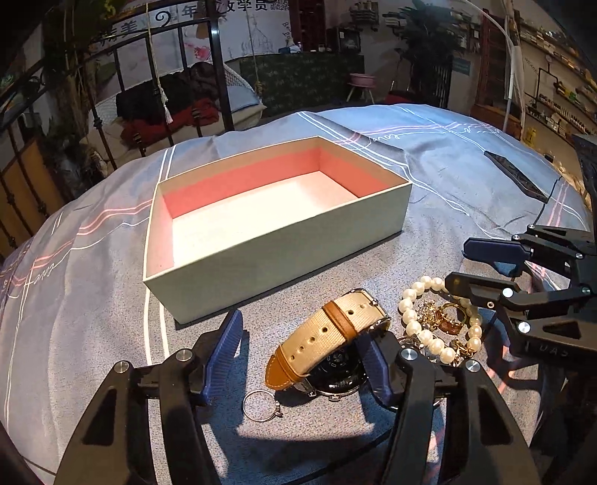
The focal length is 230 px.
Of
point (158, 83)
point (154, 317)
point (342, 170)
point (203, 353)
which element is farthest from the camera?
point (158, 83)

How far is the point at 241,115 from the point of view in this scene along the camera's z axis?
118.9cm

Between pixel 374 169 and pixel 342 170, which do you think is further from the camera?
pixel 342 170

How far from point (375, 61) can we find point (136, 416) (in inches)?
142.85

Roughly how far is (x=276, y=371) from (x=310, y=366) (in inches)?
0.72

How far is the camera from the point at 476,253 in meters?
0.14

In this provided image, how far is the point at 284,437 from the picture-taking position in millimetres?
88

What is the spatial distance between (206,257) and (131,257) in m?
0.14

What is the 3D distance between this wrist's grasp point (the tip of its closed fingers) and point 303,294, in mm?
24

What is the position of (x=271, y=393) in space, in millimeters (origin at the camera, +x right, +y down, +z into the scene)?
(-14, 78, 108)

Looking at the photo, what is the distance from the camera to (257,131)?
40.6cm

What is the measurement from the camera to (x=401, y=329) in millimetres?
128

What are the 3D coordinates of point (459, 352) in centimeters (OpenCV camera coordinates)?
(9.7, 6.0, 10.3)

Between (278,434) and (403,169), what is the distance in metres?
0.30

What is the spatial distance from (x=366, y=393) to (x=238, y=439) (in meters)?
0.07

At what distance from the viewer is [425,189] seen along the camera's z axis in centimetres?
23.5

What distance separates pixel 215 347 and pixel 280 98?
261.1 cm

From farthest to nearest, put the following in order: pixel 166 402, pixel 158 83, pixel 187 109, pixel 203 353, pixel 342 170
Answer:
pixel 187 109
pixel 158 83
pixel 342 170
pixel 203 353
pixel 166 402

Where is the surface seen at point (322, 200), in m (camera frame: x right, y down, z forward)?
(0.025, -0.054, 0.237)

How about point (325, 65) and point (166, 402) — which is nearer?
point (166, 402)

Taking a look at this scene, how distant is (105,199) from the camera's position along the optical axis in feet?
0.88

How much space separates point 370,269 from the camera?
164mm

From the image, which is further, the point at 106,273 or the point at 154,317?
the point at 106,273

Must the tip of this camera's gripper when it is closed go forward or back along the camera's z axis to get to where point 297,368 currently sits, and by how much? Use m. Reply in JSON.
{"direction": "back", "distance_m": 0.050}

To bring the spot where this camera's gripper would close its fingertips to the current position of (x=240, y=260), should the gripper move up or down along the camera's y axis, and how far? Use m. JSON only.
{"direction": "up", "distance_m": 0.030}

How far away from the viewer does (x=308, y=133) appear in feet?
1.25

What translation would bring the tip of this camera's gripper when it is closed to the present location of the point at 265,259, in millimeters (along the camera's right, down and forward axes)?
(-19, -30, 6)
